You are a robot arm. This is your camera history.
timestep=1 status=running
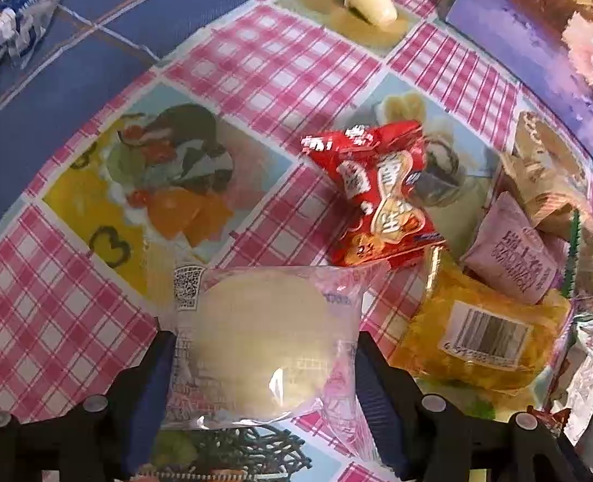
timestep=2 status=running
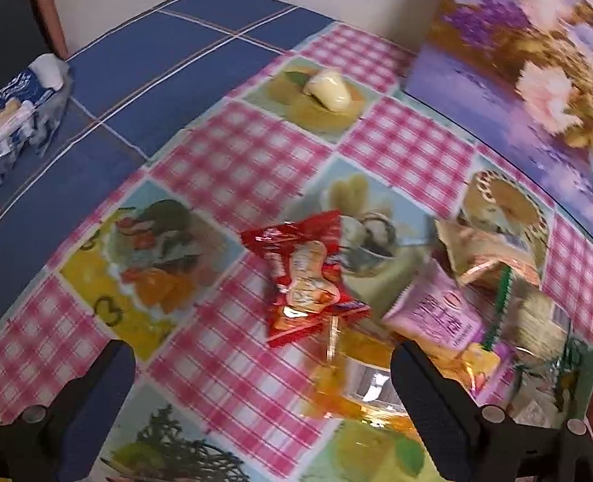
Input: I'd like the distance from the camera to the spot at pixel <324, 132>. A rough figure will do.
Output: 32 centimeters or so.
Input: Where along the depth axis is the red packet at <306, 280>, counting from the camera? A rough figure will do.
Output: The camera is 21 centimeters from the red packet at <306, 280>.
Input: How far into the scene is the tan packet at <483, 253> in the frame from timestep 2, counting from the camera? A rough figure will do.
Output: 23 centimeters, roughly.
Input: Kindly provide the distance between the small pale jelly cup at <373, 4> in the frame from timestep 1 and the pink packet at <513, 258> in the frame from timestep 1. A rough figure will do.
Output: approx 23 centimeters
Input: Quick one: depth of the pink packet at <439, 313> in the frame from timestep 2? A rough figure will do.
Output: That's 21 centimeters.
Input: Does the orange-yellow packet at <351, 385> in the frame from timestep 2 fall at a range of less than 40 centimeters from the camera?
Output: yep
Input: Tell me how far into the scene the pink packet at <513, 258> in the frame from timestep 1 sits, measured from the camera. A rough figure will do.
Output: The pink packet at <513, 258> in the frame from timestep 1 sits about 17 centimeters away.
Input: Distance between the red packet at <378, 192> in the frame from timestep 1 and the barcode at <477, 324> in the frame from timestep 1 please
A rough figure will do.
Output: I'd say 8 centimeters.
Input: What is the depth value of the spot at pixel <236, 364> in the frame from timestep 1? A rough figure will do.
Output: 10 centimeters, roughly.
